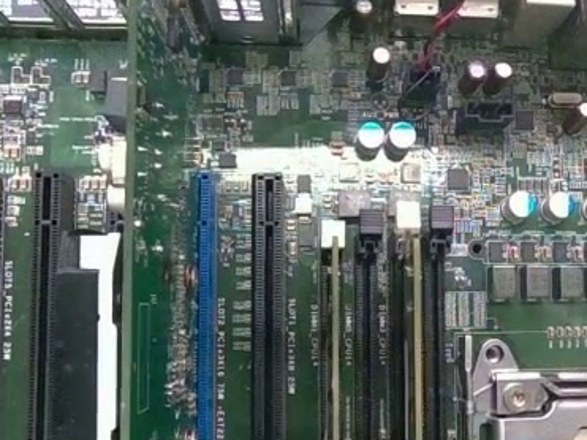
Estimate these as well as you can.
Question: Check: the spot at (397, 60) nearer than 500 millimeters to camera? (Y/N)
Answer: Y

Question: depth from camera for the spot at (263, 106)
Report lengths in mm.
Answer: 197 millimeters

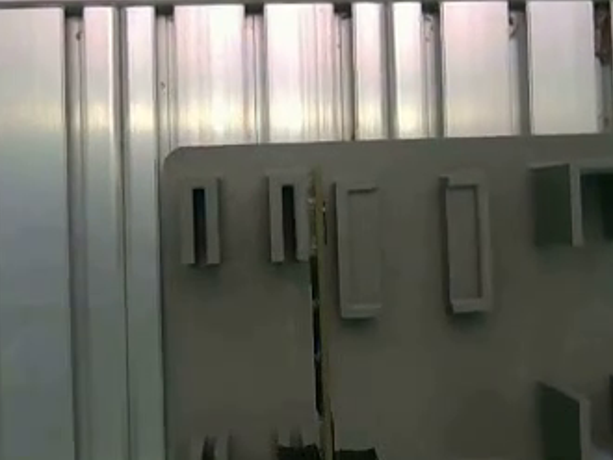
Question: Check: the spot at (467, 143) nearer than 600 millimeters to camera? (Y/N)
Answer: Y

Question: depth from camera for the spot at (90, 0)
Report lengths in mm.
Answer: 318 millimeters

